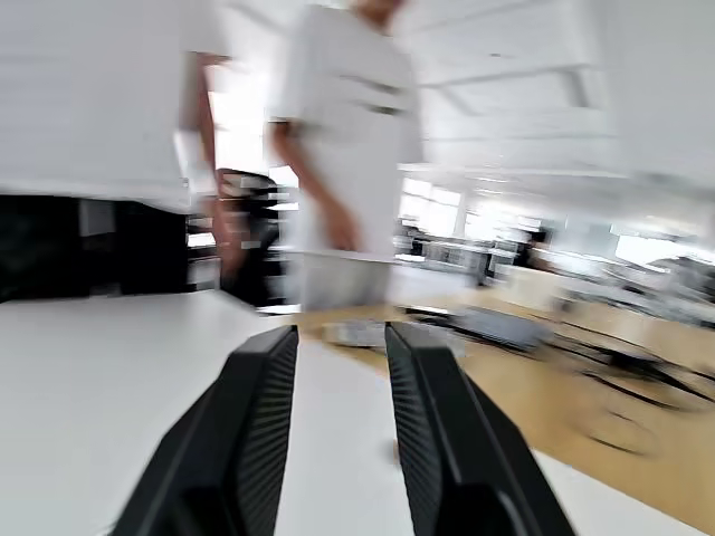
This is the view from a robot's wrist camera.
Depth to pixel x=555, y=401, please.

Around 48.7 cm.

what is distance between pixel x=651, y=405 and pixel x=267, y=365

66.9 cm or so.

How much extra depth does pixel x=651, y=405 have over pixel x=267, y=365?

Depth difference is 44.4 cm.

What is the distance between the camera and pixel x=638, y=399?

Close to 53.9 cm.

